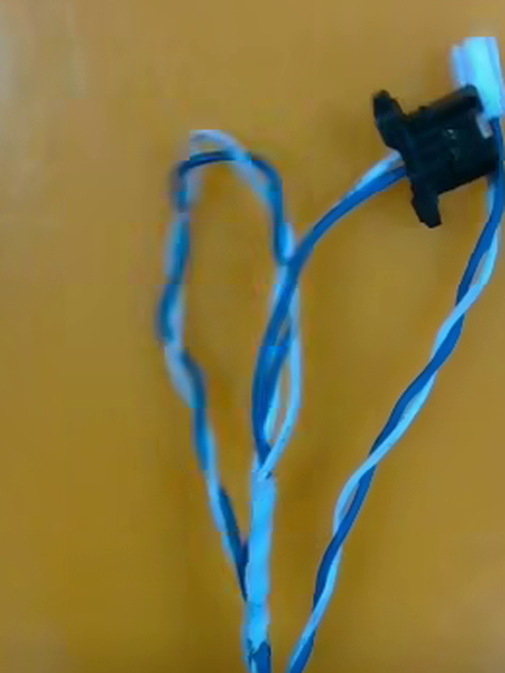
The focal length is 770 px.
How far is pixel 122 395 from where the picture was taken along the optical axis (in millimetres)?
97

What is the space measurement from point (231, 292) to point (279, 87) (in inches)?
0.95

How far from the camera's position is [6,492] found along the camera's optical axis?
0.329 ft

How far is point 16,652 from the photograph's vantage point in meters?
0.11

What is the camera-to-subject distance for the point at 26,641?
0.10 metres

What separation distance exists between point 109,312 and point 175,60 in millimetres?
30

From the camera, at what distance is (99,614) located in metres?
0.10

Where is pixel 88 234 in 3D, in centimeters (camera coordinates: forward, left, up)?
(9.3, 2.0, 1.2)

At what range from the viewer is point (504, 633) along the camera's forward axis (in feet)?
0.34

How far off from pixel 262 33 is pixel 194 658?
82 millimetres

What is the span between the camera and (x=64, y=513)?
101 mm

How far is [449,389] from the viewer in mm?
95

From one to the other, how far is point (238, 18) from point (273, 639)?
0.08m

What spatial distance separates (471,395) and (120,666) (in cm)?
6.2

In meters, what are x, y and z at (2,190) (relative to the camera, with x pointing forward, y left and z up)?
(0.092, 0.029, 0.017)

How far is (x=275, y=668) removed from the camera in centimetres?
10.5

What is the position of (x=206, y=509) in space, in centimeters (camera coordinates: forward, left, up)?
(10.0, 0.6, -2.3)

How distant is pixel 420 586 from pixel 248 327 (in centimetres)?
4.3
